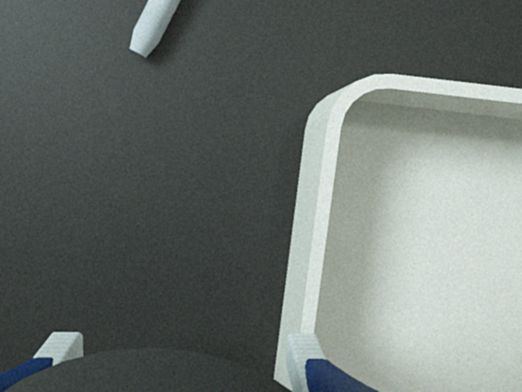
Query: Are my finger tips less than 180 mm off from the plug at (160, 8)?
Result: Yes.
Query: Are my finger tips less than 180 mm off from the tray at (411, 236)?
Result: Yes.
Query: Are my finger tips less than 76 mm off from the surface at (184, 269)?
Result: Yes.
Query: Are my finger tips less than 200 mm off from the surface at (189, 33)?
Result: Yes.
